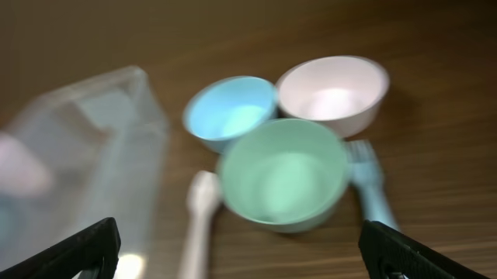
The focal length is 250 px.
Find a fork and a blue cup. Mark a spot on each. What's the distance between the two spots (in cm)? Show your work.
Fork: at (366, 169), depth: about 24.8 cm
Blue cup: at (231, 107), depth: about 38.2 cm
Offset across the image: about 16.1 cm
Depth offset = 38.2 - 24.8 = 13.4 cm
Total distance = sqrt(offset across the image^2 + depth offset^2) = sqrt(16.1^2 + 13.4^2) = 20.9 cm
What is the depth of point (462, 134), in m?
0.248
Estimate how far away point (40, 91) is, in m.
0.679
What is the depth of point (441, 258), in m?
0.064
